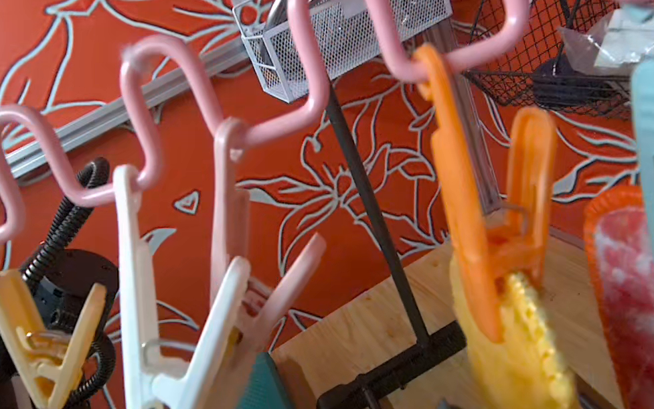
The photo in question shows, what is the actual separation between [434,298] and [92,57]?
591 millimetres

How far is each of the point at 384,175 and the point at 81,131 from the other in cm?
48.8

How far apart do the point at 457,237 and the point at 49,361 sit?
21.3 cm

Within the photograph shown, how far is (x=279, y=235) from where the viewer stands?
2.500ft

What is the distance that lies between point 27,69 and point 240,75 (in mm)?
288

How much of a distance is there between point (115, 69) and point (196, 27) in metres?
0.13

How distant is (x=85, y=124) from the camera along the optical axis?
1.932 feet

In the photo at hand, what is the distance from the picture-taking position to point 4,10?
541 mm

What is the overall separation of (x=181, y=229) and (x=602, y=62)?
58.7cm

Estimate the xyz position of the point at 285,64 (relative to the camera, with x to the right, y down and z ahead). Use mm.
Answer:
(-52, -158, 528)

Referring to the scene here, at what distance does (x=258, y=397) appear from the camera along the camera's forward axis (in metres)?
0.58

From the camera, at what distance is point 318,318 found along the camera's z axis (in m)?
0.83

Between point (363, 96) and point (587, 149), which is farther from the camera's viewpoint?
point (363, 96)

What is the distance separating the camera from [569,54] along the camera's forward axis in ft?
1.02

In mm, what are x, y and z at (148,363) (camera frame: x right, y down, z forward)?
(-60, 49, 148)

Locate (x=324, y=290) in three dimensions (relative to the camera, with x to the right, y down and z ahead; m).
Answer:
(-0.009, 0.141, 0.819)

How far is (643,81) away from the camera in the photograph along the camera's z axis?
0.10 meters

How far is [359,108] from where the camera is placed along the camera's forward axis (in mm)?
753

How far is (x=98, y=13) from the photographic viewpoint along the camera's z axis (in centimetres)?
57.8
